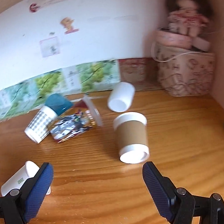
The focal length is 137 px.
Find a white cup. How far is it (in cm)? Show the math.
Location: (120, 99)
Endpoints: (110, 92), (132, 101)
Apparent size = sqrt((132 - 110)^2 + (101 - 92)^2) = 24 px
Actual size: about 6.8 cm
Depth = focal length * actual size / apparent size = 137 * 6.8 / 24 = 38.8 cm
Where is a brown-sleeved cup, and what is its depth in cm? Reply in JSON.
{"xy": [131, 137], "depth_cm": 24.2}
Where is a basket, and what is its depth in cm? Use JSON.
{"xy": [185, 72], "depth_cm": 34.5}
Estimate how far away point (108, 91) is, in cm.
49.4
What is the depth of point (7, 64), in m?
0.442
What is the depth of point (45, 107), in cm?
34.7
